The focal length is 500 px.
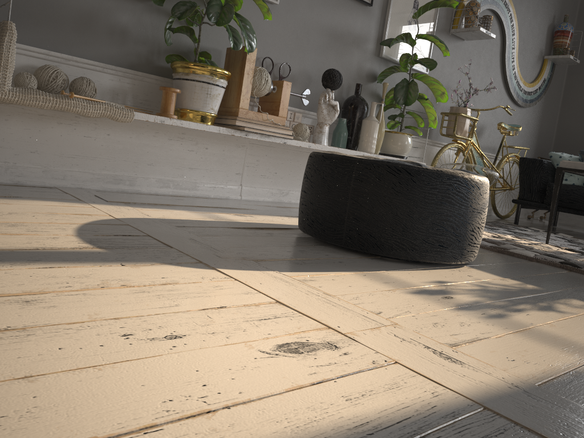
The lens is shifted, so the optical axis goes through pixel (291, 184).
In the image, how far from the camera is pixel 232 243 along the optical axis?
5.33 ft

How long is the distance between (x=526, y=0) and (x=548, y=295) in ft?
13.7

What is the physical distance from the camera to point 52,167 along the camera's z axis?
230 centimetres

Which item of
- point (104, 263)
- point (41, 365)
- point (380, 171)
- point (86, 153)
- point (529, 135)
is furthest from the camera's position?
point (529, 135)

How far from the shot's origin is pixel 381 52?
361 centimetres

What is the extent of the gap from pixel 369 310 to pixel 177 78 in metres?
1.68

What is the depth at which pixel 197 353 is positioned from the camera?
0.75 meters

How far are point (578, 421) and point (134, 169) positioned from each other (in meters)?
2.24

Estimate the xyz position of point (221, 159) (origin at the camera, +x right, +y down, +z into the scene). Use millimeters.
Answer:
(-403, -144, 2888)

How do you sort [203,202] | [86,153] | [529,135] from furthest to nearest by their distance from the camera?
[529,135] → [203,202] → [86,153]

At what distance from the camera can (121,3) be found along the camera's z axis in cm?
240

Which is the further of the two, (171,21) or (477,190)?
(171,21)

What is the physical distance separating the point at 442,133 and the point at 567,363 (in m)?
3.25

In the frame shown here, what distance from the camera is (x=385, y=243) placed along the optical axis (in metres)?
1.71

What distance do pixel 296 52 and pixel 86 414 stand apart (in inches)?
110

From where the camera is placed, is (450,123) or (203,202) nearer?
(203,202)

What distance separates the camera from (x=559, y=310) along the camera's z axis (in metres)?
1.39

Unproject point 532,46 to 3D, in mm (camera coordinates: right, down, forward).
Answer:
(2430, -1392, 5089)

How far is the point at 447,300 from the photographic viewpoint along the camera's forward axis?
130 centimetres

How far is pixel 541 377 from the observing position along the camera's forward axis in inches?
34.2

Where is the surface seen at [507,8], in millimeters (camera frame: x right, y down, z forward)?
(1956, -1601, 4583)

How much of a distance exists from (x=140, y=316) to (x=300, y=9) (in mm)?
2603

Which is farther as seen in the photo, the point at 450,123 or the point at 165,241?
the point at 450,123
